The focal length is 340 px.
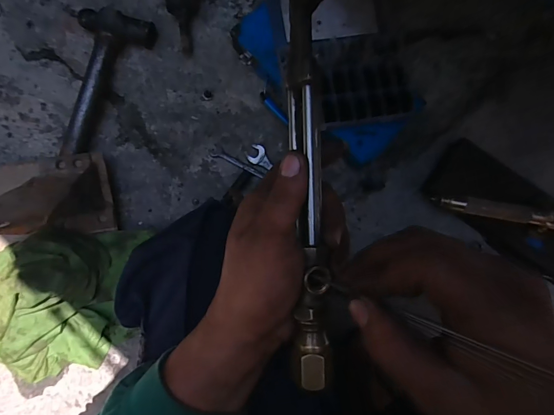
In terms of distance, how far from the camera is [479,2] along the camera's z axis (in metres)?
0.596

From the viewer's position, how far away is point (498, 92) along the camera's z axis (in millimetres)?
662

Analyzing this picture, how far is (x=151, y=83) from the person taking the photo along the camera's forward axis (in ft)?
1.937

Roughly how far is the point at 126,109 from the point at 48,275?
31.1 centimetres

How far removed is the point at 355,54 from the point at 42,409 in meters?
0.786

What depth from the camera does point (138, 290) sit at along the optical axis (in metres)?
0.313

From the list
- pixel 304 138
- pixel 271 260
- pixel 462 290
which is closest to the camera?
pixel 462 290

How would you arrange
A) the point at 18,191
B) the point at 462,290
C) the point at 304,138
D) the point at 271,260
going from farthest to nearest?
the point at 18,191 > the point at 304,138 > the point at 271,260 > the point at 462,290

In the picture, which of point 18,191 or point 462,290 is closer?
point 462,290

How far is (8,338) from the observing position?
0.516m

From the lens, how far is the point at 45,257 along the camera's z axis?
520 mm

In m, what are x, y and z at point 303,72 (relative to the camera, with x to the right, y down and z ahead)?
(0.017, -0.087, 0.219)

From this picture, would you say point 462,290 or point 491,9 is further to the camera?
point 491,9

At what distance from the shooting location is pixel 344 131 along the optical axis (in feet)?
1.743

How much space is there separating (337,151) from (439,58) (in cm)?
29.6

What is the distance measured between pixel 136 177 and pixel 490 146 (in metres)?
0.683

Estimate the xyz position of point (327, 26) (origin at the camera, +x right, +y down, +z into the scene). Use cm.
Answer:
(8.4, -30.1, 56.6)

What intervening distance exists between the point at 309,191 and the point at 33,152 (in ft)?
2.007

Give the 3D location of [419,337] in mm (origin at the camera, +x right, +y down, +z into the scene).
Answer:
(67, 61, 159)

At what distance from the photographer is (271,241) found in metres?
0.197

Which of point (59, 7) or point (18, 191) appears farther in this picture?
point (59, 7)

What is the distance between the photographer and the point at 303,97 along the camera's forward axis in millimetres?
220

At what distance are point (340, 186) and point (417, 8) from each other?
368 millimetres
